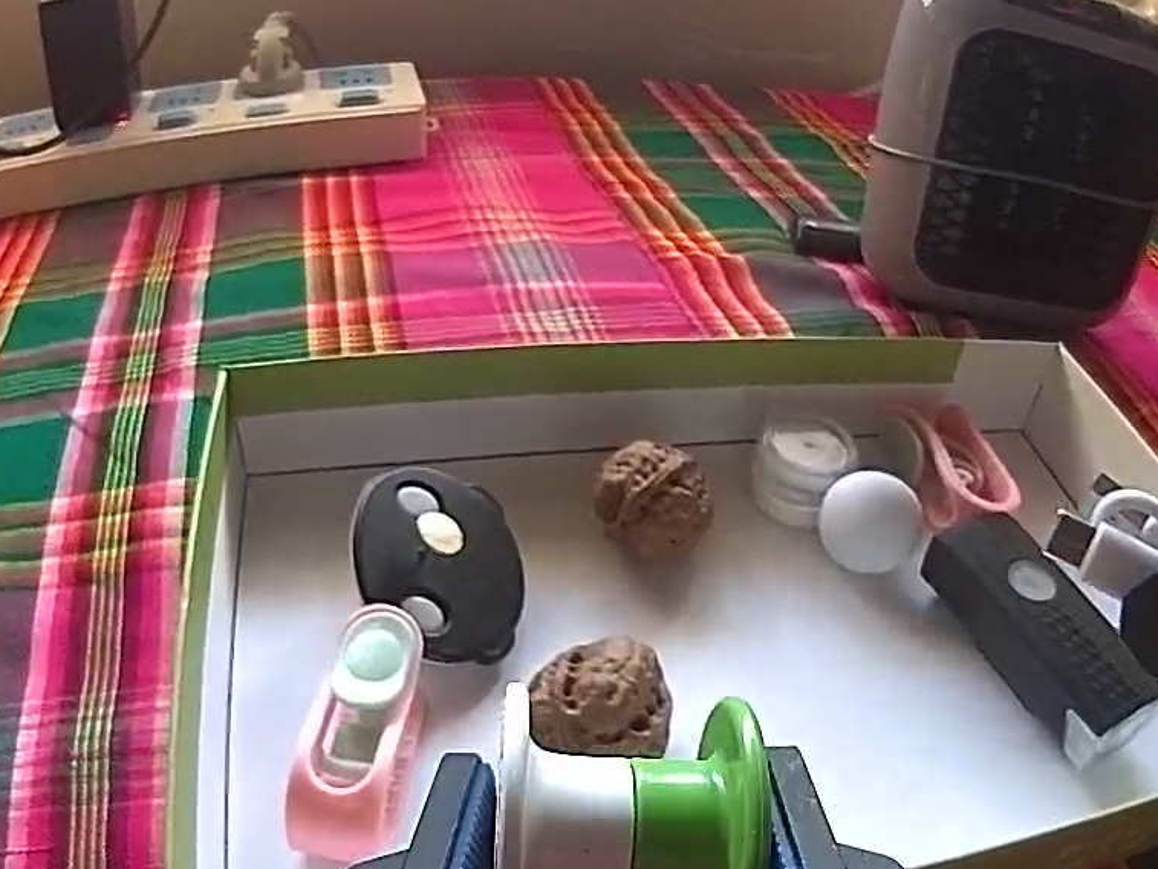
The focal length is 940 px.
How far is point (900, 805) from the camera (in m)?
0.186
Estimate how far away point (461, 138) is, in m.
0.411
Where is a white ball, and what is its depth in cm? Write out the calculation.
Position in the image: (875, 528)
Endpoints: (872, 471), (872, 574)
Apparent size = 574 - 471 = 103 px
Physical size ≈ 2.5 cm
Depth = focal length × physical size / apparent size = 940 × 2.5 / 103 = 22.8 cm
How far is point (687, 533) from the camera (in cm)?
21.7
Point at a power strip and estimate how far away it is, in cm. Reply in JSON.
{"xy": [357, 113], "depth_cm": 36.5}
